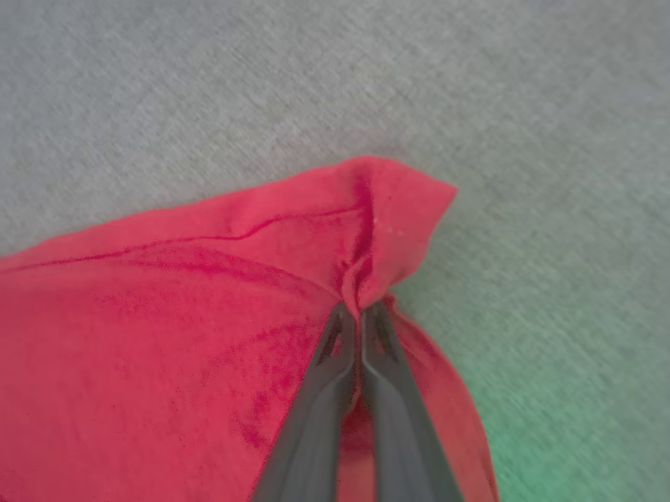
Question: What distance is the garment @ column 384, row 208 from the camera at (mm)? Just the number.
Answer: 99

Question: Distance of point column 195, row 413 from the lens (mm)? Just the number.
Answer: 114

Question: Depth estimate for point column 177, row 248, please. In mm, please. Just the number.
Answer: 113

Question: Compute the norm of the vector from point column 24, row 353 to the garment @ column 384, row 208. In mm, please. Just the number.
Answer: 135

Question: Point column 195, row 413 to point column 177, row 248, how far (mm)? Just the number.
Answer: 54

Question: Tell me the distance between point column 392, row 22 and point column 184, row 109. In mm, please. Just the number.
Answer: 75

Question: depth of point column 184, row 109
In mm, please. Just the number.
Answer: 119

